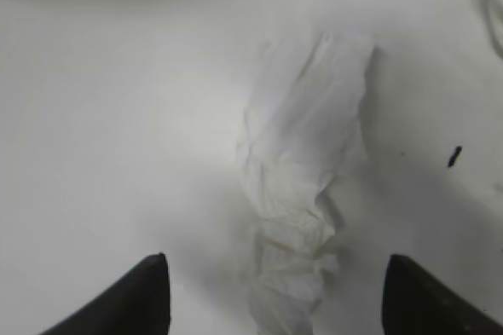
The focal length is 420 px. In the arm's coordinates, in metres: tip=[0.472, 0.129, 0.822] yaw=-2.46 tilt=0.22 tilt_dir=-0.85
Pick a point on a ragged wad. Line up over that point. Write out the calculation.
Ragged wad: pixel (299, 198)
Where the gripper would land: (272, 229)
Offset right in the picture ≈ 0.011 m
Offset up in the picture ≈ 0.013 m
Picture right, in the arm's axes = (cos(yaw), sin(yaw)) = (cos(-2.46), sin(-2.46)) = (-0.777, -0.630)
Picture up, in the arm's axes = (-sin(yaw), cos(yaw)) = (0.630, -0.777)
Move = offset right × picture right + offset up × picture up = 0.011 × (-0.777, -0.630) + 0.013 × (0.630, -0.777) = (0.000, -0.017) m
Target = tip + move = (0.472, 0.129) + (0.000, -0.017) = (0.472, 0.112) m
Length of the move = √(0.000² + (-0.017)²) = 0.017 m
Lined up to begin with (within 0.02 m)? 0.017 < 0.02, so yes
